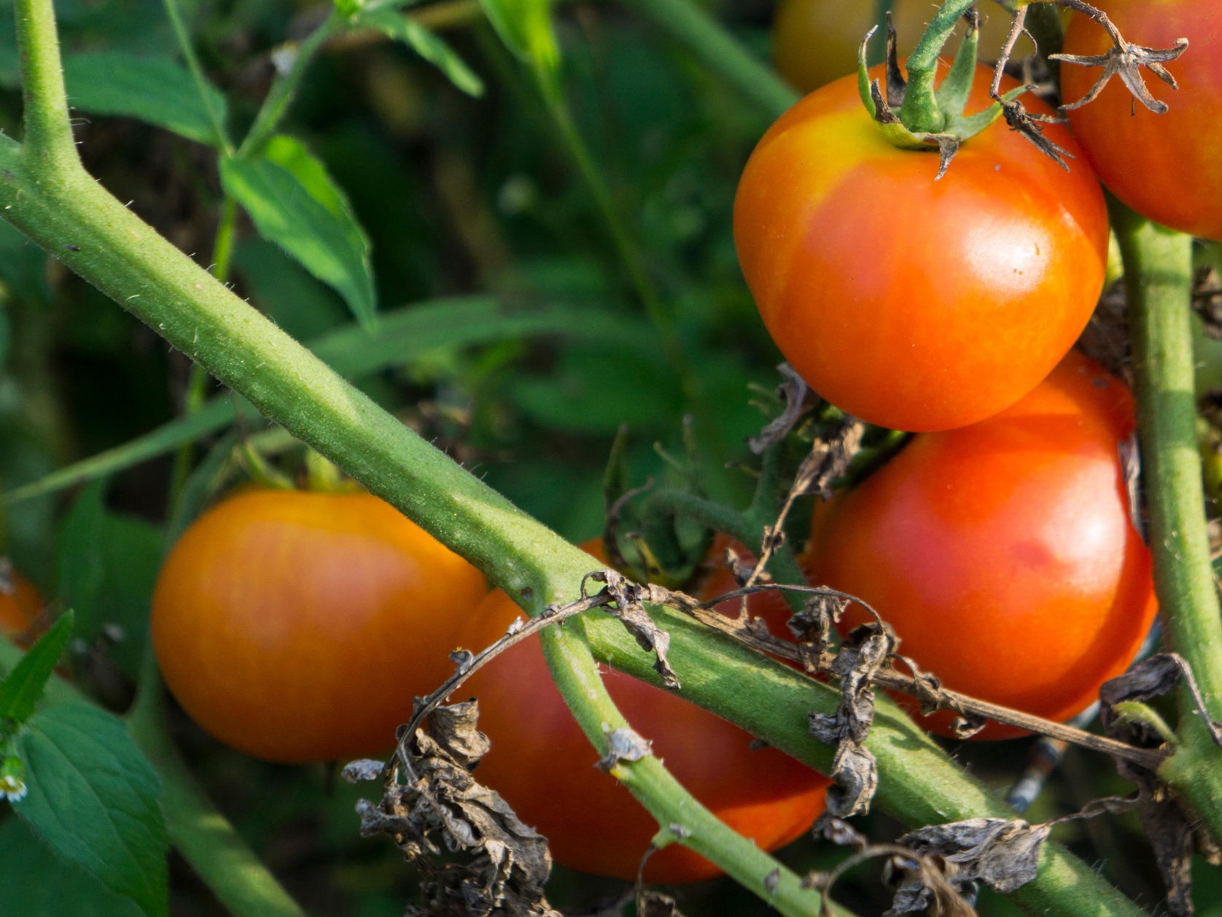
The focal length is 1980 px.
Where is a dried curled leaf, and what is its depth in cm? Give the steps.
Pixel: (970, 859)
Endpoints: (900, 877), (1051, 832)
Size in the image = √((1051 − 900)² + (877 − 832)²) = 158 px
Physical size ≈ 2.7 cm
Distance from the camera = focal length × physical size ÷ size in the image = 1980 × 2.7 ÷ 158 = 33.8 cm
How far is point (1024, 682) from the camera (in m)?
0.368
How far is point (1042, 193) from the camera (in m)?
0.335
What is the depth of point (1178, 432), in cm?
37.0
